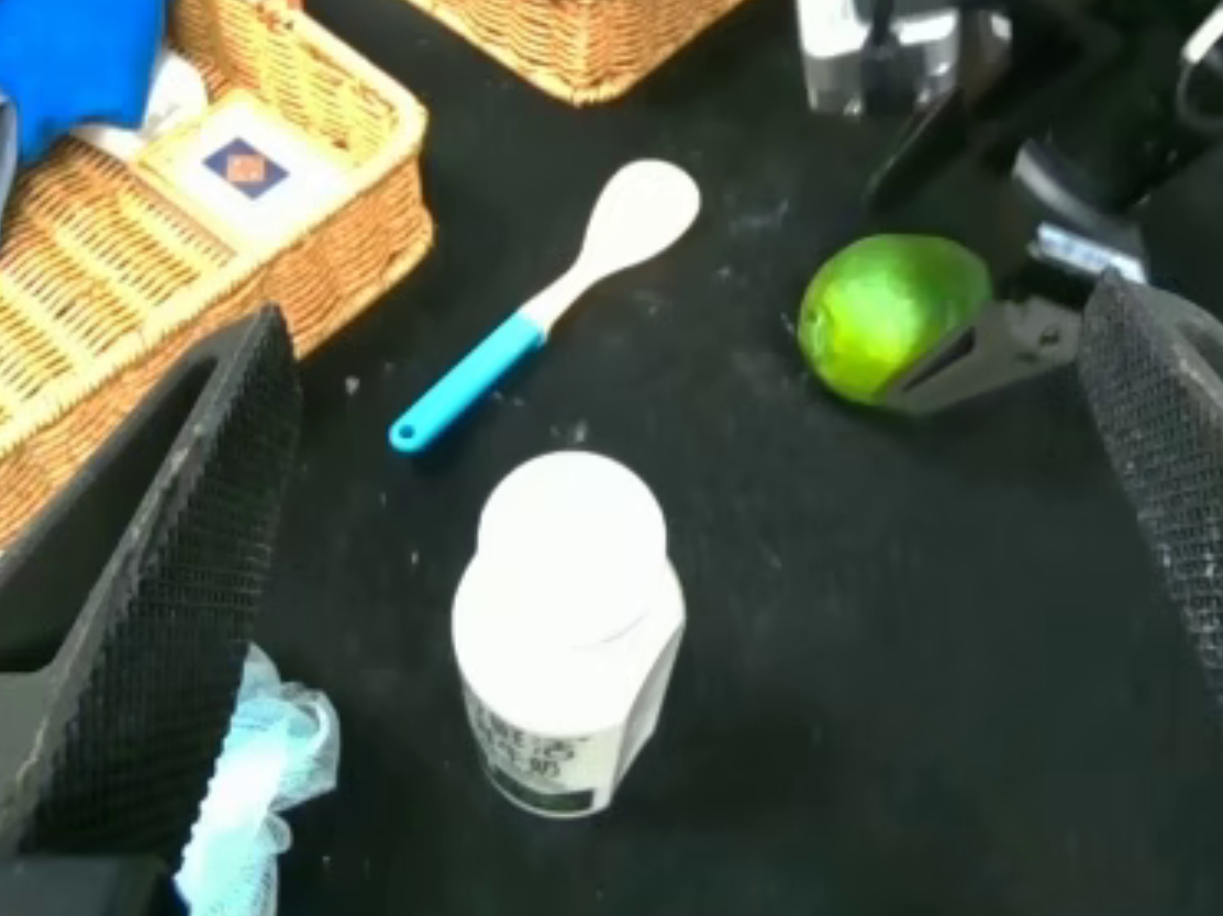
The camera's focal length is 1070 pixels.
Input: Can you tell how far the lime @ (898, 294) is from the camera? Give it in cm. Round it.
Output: 38 centimetres.
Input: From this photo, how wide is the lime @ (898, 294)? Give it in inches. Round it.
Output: 2 inches.
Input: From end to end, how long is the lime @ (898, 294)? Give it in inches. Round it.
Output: 3 inches.
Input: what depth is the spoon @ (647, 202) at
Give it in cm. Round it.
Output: 47 centimetres.
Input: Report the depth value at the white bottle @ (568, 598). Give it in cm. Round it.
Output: 22 centimetres.
